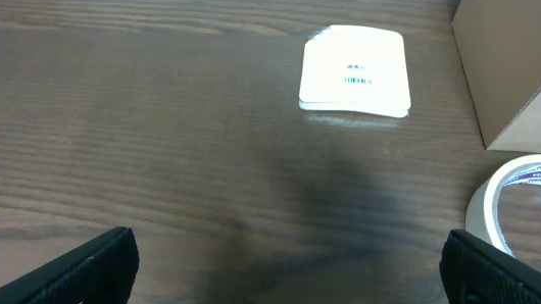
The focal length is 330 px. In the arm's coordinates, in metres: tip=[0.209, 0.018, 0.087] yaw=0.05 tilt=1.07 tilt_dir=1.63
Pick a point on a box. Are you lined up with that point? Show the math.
Box: pixel (534, 5)
Spot straight below the gripper: (289, 300)
Error right in the image ≈ 0.135 m
Error up in the image ≈ 0.129 m
Image right, in the arm's axes = (cos(yaw), sin(yaw)) = (cos(0.05), sin(0.05)) = (0.999, 0.050)
Image up, in the arm's axes = (-sin(yaw), cos(yaw)) = (-0.050, 0.999)
Move = error right · image right + error up · image up = 0.135 · (0.999, 0.050) + 0.129 · (-0.050, 0.999) = (0.128, 0.136) m
New position = tip + move = (0.209, 0.018) + (0.128, 0.136) = (0.337, 0.154) m
Distance to move = √(0.128² + 0.136²) = 0.187 m
Lined up (within 0.02 m)? 0.187 ≥ 0.02, so no
